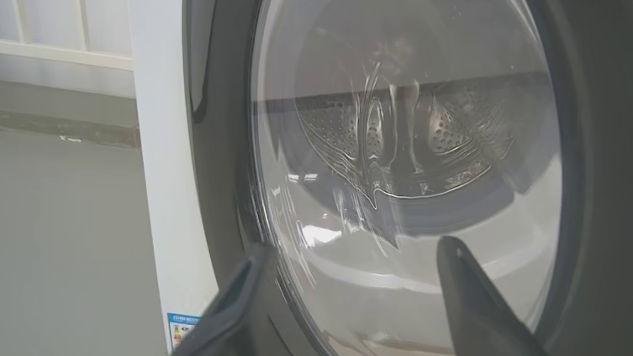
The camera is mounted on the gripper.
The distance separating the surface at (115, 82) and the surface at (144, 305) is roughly 2.7ft.
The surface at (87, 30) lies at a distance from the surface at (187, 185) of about 3.2ft.
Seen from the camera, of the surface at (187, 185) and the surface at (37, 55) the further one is the surface at (37, 55).
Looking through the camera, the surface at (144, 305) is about 2.5ft away.
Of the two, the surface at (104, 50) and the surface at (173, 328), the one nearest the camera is the surface at (173, 328).
